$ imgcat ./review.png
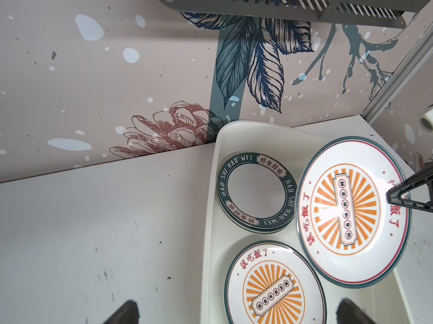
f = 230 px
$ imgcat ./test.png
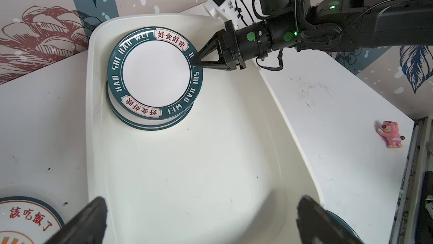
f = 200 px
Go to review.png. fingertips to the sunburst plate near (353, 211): 26 cm
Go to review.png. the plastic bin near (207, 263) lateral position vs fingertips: Left by 4 cm
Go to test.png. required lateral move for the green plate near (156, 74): Left
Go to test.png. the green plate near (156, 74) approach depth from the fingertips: 31 cm
